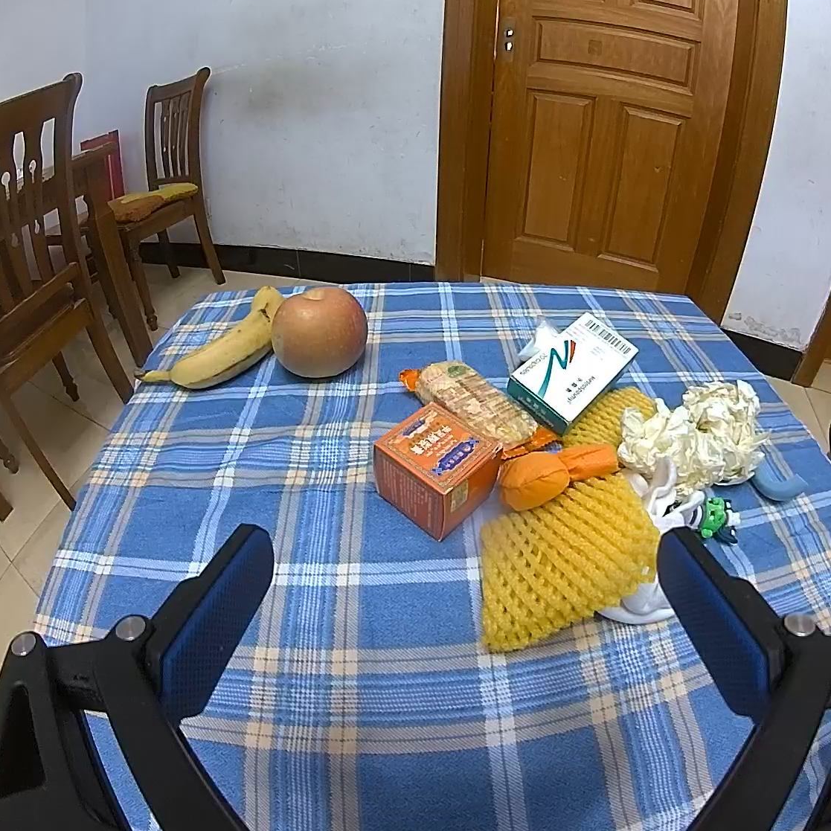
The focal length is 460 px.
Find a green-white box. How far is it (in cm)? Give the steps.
Pixel: (572, 367)
Endpoints: (548, 348), (597, 395)
Span in pixels = sqrt((597 - 548)^2 + (395 - 348)^2) = 68 px
Actual span ≈ 4.5 cm
Distance = focal length * actual span / span in pixels = 460 * 4.5 / 68 = 30.4 cm
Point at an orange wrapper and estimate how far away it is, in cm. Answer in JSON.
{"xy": [552, 474], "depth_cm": 21.4}
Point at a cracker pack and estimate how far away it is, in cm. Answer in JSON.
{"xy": [469, 401], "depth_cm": 29.0}
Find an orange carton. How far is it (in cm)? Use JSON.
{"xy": [435, 469], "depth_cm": 21.3}
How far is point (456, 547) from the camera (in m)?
0.228
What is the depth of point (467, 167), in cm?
129.7
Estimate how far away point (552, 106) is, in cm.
127.7
